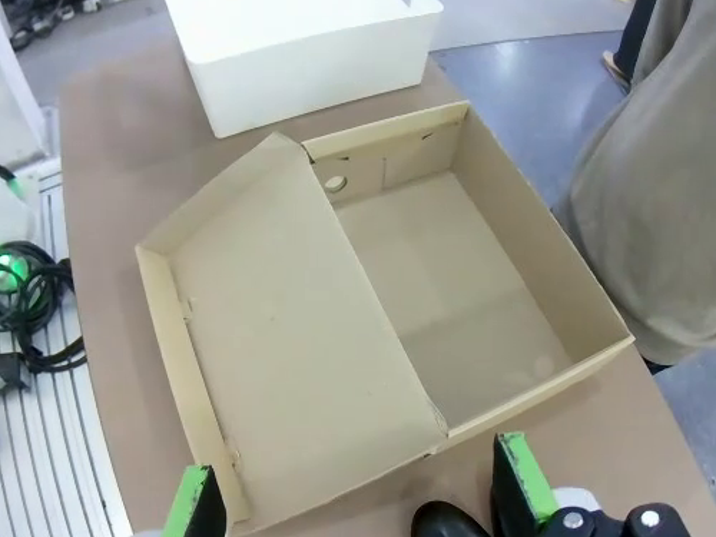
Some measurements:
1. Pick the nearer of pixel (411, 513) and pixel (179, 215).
pixel (411, 513)
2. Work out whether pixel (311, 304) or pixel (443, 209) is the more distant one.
pixel (443, 209)
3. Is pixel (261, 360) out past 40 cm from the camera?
yes
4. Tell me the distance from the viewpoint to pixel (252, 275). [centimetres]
52.3 cm
